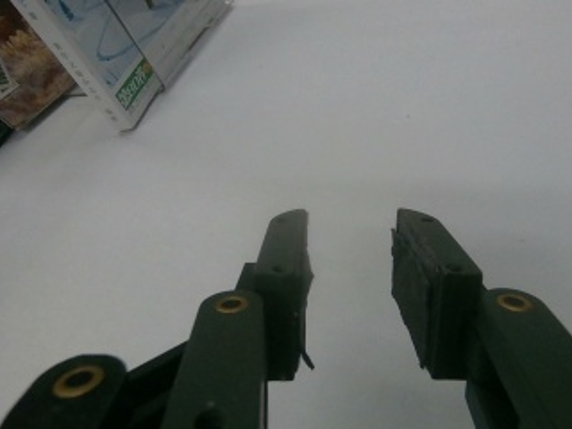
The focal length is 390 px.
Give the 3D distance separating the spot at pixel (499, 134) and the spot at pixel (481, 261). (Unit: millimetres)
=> 73 millimetres
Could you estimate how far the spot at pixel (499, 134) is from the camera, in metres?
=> 0.184 metres
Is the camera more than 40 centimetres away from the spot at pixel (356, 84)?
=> no
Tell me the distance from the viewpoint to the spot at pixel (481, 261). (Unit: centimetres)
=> 15.0 centimetres
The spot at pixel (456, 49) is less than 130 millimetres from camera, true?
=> no
